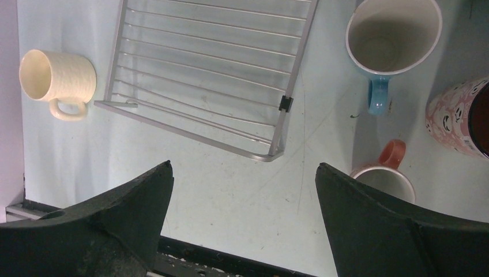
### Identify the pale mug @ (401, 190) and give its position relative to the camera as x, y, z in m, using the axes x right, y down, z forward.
(0.172, 0.057, 0.273)

